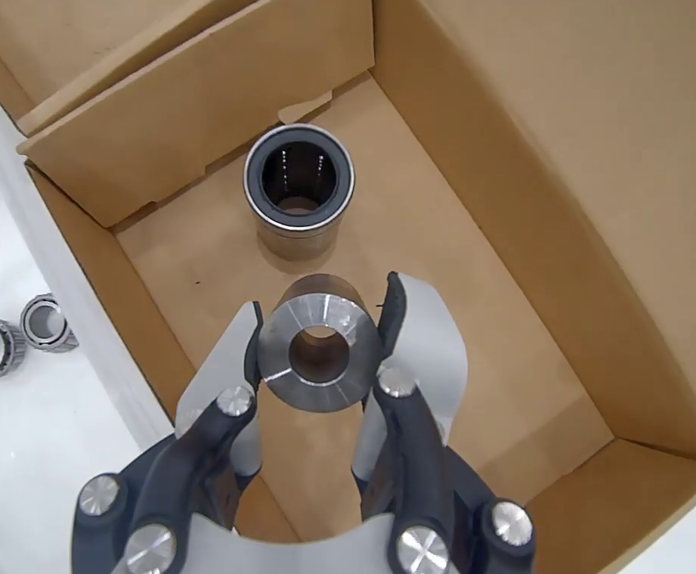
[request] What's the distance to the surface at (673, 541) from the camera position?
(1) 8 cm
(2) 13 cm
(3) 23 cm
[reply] 3
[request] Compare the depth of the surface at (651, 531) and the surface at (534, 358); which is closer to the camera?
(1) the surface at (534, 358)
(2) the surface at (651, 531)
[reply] 2
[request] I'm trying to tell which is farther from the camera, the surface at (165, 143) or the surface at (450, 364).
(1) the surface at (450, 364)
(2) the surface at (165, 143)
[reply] 2
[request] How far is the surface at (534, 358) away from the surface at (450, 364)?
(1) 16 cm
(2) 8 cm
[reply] 1
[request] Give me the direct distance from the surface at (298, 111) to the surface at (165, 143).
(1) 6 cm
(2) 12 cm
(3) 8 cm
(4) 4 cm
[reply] 3
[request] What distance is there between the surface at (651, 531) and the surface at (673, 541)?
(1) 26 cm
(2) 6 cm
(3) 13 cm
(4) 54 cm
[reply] 3
